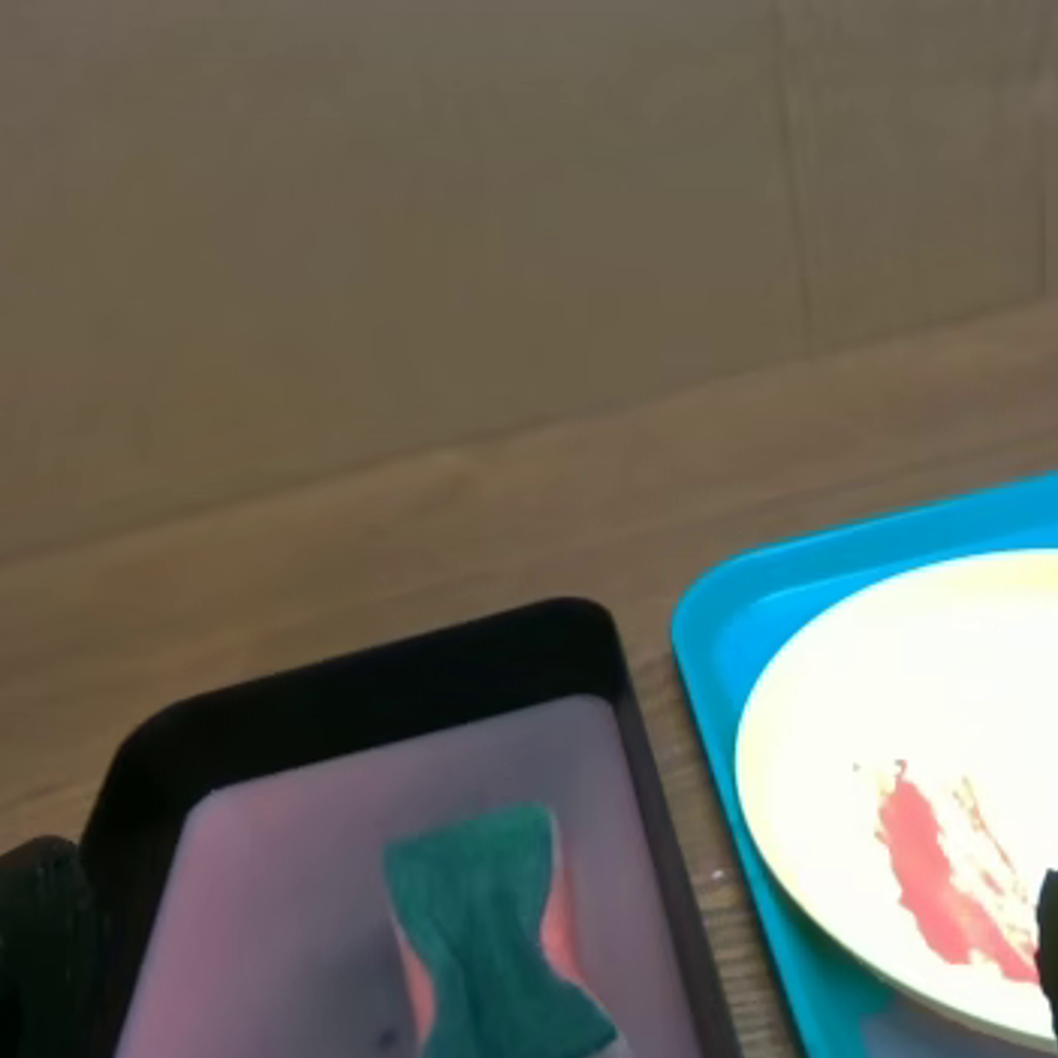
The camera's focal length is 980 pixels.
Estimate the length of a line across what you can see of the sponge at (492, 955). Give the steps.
Actual span: about 4.7 cm
Edge pixels: (404, 970), (574, 942)
Span in the image = sqrt((574 - 404)^2 + (970 - 942)^2) = 172 px
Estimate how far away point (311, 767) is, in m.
0.38
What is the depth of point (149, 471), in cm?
62.2
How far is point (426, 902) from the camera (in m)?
0.28
